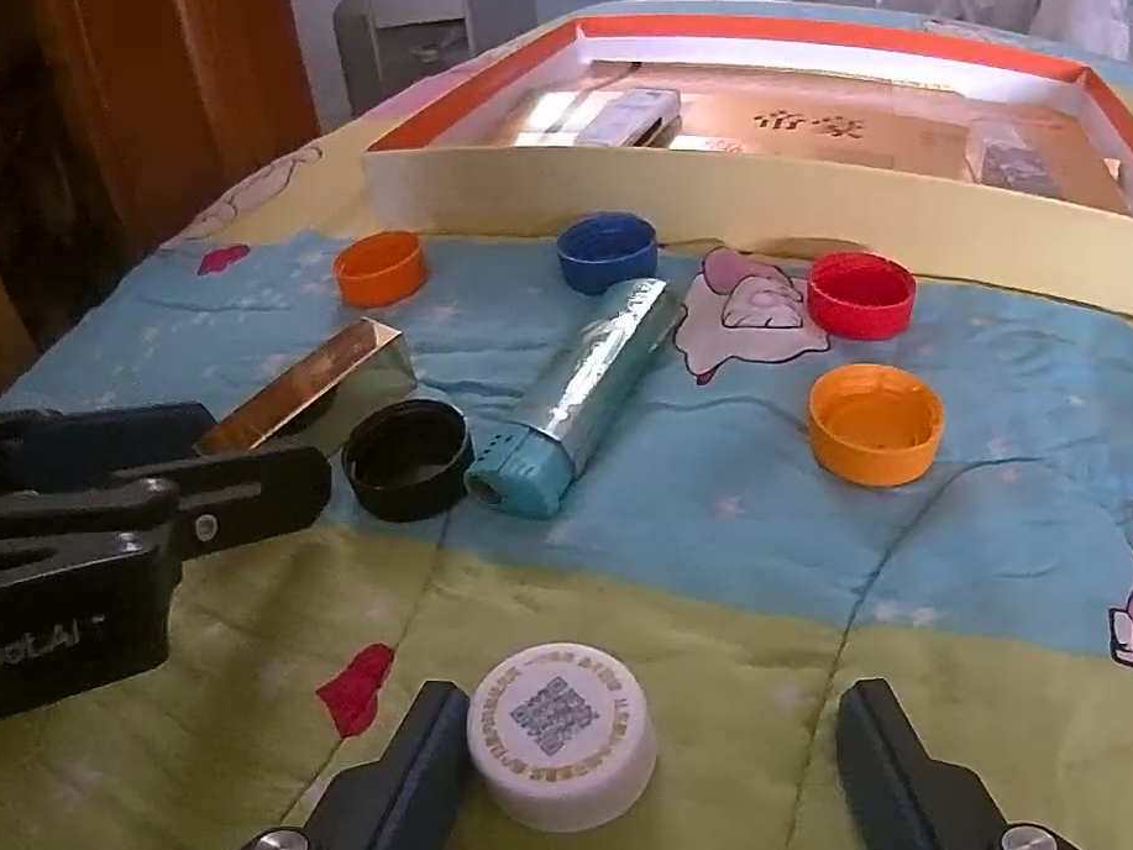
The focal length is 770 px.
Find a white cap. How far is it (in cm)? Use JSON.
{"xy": [561, 738], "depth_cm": 11.3}
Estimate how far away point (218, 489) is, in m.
0.128
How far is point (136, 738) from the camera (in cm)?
12.3
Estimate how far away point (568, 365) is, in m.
0.179
